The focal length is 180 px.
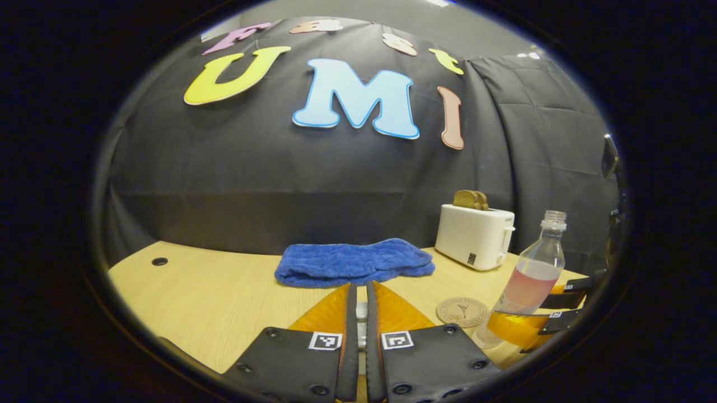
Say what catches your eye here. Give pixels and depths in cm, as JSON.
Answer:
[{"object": "folded blue towel", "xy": [353, 262], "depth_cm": 38.9}, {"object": "round coaster", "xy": [462, 311], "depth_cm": 20.7}]

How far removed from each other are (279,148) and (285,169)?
6.5 centimetres

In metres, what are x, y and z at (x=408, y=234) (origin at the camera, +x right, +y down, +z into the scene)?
(0.168, 0.110, 0.571)

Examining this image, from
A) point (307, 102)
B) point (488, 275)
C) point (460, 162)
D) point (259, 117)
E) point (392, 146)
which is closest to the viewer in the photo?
point (488, 275)

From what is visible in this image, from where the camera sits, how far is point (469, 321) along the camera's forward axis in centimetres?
17.4

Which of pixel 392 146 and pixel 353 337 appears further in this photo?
pixel 392 146

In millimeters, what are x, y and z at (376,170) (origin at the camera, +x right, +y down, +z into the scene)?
(53, -112, 497)

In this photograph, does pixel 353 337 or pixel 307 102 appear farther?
pixel 307 102

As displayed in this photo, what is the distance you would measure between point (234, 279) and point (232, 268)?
61 mm

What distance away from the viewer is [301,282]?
0.309 m

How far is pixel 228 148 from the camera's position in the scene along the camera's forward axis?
0.360 metres

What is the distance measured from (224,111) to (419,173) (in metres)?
0.639

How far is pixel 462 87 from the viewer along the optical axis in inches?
21.78

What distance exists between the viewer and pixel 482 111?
578 mm

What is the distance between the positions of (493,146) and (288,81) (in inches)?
33.44

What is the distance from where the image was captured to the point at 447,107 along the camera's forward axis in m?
0.542

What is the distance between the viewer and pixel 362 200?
0.502 meters

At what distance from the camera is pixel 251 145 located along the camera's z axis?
38.2 cm
